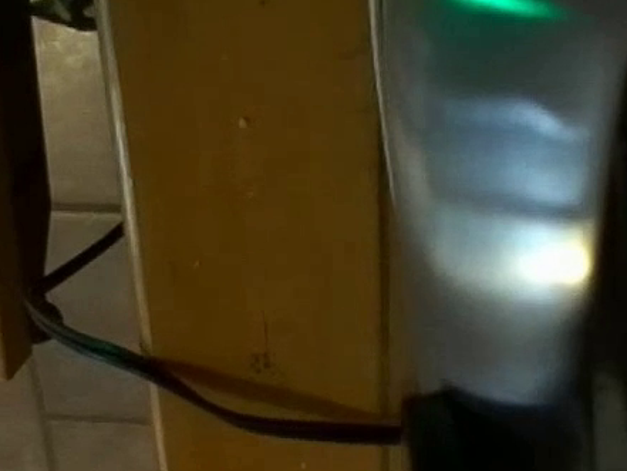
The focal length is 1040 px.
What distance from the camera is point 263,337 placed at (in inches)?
13.14

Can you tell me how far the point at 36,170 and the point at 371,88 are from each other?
11.19 inches

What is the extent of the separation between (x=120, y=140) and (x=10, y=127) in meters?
0.203

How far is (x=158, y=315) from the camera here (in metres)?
0.336

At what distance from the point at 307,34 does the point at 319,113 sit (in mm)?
22

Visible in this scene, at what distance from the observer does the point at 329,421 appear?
1.125 ft

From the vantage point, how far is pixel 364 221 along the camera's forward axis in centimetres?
31.3

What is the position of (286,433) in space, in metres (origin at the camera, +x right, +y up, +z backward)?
(-0.009, -0.066, -0.345)

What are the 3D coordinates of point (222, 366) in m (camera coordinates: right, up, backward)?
(-0.030, -0.043, -0.340)

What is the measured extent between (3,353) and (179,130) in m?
0.238

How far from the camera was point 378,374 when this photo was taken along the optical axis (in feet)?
1.094

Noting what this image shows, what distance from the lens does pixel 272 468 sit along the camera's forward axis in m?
0.354

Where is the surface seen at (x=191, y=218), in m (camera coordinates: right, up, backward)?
(-0.037, 0.005, -0.321)

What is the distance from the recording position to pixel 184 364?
0.342 metres

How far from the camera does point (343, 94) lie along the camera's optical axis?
0.299 m

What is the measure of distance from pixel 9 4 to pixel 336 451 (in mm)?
264

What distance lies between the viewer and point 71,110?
120.5 cm
